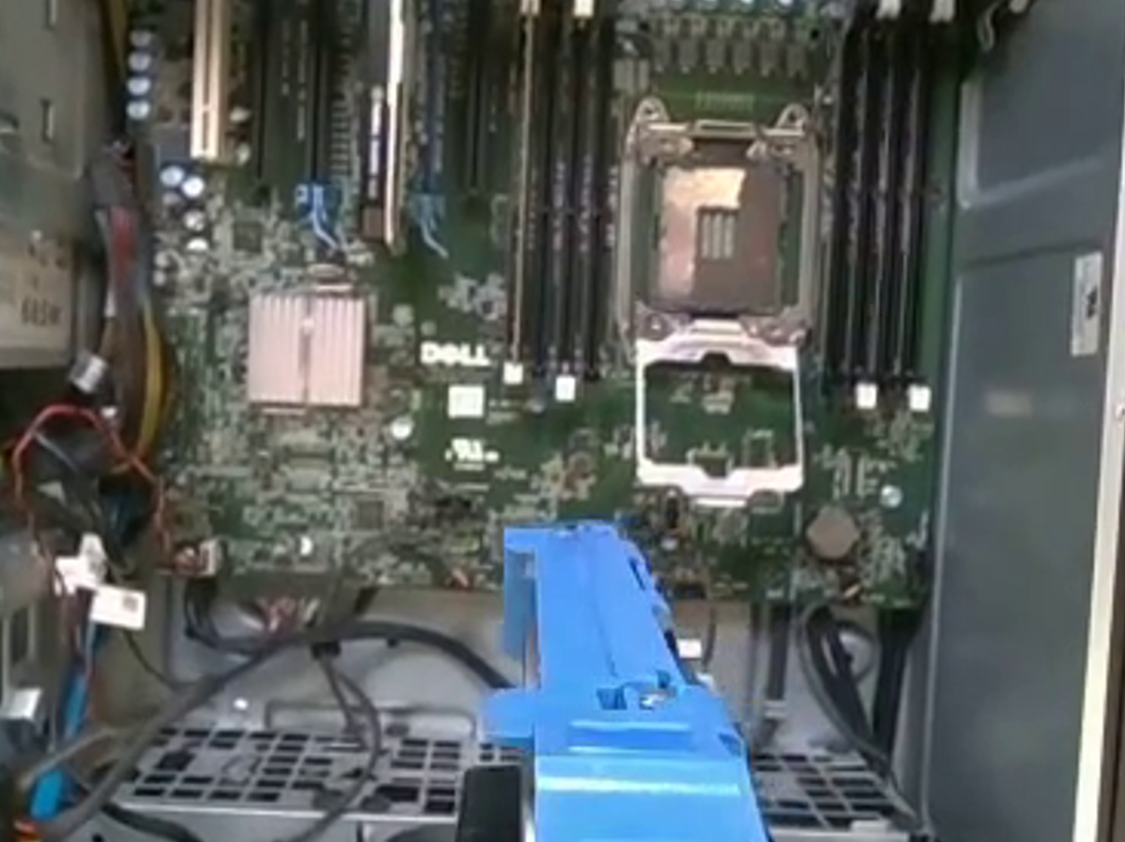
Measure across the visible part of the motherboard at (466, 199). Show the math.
Actual span: about 30.9 cm
Edges: (157, 186), (943, 221)
Apparent span = sqrt((943 - 157)^2 + (221 - 186)^2) = 787 px
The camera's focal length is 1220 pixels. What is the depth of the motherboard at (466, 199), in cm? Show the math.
Distance from the camera = focal length * actual span / apparent span = 1220 * 30.9 / 787 = 47.9 cm
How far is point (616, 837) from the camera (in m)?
0.105
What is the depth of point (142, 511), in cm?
46.6
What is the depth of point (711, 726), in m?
0.127
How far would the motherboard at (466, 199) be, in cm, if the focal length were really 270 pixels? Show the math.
Distance from the camera = focal length * actual span / apparent span = 270 * 30.9 / 787 = 10.6 cm
